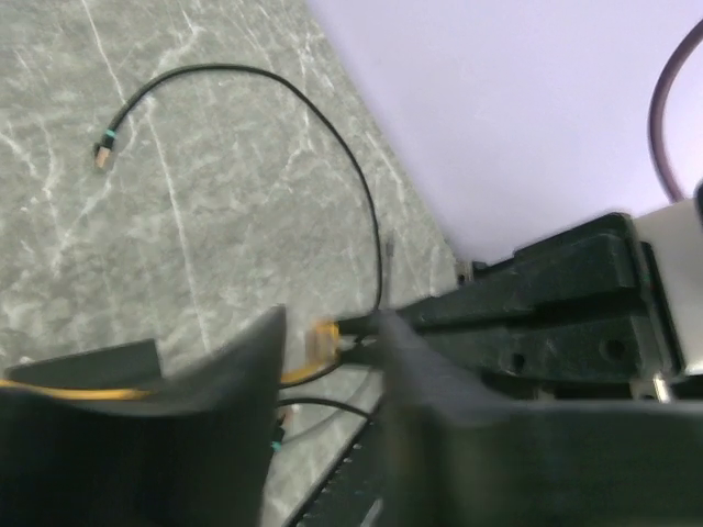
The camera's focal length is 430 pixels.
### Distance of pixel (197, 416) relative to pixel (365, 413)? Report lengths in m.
Around 0.474 m.

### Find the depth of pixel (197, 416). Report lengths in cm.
It's roughly 6.4 cm from the lens.

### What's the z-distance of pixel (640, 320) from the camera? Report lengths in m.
It's roughly 0.140 m from the lens.

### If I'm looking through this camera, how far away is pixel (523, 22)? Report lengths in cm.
Approximately 58.4 cm.

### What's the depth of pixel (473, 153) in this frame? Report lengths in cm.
Its depth is about 70.8 cm.

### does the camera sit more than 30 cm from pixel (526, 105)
Yep.

